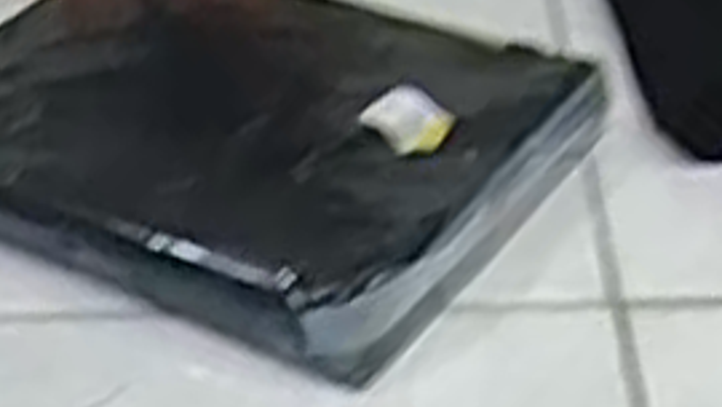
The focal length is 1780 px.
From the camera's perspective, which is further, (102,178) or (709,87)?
(709,87)

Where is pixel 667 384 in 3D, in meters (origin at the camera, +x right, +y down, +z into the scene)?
(0.145, 0.086, 0.863)

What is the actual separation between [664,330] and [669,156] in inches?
5.58

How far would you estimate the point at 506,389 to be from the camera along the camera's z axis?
861 millimetres

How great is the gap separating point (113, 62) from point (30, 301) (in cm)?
17.8

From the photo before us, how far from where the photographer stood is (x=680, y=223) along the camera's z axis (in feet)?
3.15

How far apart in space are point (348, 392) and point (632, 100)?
11.05 inches

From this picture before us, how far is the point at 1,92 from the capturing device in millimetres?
1001

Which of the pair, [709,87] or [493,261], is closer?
[493,261]

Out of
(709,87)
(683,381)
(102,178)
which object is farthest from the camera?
(709,87)

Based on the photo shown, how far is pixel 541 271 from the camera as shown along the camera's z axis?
94.7 cm

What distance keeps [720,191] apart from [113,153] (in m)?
0.33

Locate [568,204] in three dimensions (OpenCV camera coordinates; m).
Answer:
(0.112, 0.001, 0.984)

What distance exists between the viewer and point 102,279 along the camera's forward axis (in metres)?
0.92

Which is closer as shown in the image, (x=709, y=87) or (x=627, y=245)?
(x=627, y=245)

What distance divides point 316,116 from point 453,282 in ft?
0.42

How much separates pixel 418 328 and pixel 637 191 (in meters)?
0.17

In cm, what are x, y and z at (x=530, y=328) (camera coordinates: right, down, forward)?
(8.5, 6.2, 90.1)

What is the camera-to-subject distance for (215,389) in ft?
2.82

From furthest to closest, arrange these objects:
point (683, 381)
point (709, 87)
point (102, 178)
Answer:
point (709, 87)
point (102, 178)
point (683, 381)

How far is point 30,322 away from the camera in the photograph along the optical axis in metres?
0.91

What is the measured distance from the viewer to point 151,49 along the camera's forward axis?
41.18 inches

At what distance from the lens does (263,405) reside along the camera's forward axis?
2.807 feet
